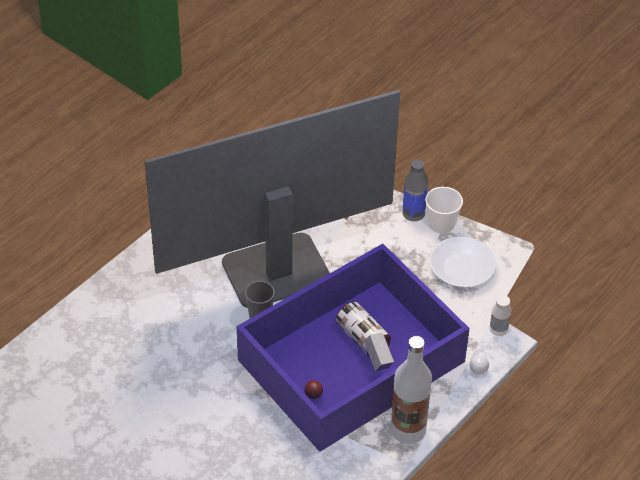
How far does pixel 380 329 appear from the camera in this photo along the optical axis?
358.1cm

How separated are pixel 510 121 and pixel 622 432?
126.3 cm

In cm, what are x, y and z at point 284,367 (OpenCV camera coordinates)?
(-7.8, 27.9, 358.6)

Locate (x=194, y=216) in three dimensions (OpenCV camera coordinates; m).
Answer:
(-0.269, -0.050, 3.518)

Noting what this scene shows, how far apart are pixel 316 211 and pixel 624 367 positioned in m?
1.49

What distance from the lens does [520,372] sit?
4762 mm

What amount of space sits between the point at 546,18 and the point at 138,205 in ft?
5.41

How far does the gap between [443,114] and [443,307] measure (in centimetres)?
199.7

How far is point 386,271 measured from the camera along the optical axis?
369.7cm

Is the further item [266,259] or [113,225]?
[113,225]

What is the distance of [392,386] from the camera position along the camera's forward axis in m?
3.46

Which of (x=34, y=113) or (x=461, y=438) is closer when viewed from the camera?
(x=461, y=438)

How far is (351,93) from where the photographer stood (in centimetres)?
552.4

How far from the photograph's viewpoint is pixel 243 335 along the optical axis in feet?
11.49

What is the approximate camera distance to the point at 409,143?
5.37 meters

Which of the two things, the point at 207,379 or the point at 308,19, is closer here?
the point at 207,379

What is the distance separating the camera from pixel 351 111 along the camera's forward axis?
136.77 inches

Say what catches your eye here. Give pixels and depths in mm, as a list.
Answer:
- monitor (272, 193): 3550 mm
- plate (463, 261): 3794 mm
